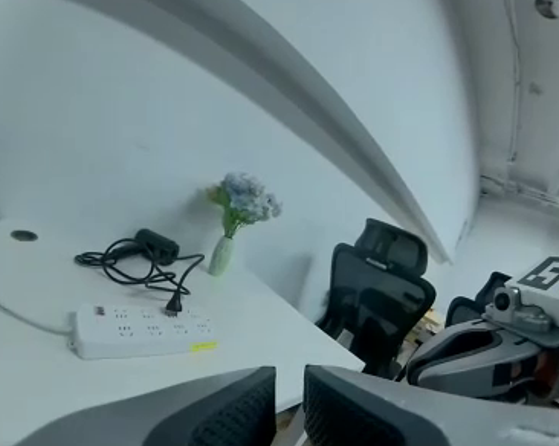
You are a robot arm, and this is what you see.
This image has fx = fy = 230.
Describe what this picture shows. A white table against a pale wall holds a white power strip with a black cord plugged in and a vase of flowers, with a black mesh chair beyond it and gripper fingers at the bottom edge.
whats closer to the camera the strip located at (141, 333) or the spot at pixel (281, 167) the strip located at (141, 333)
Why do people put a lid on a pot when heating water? A lid keeps the heat in, so the water boils faster.
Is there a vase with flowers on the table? Yes, a vase of flowers is standing on the table.
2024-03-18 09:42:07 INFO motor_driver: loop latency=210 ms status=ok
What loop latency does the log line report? The log line reports a loop latency of 210 ms.
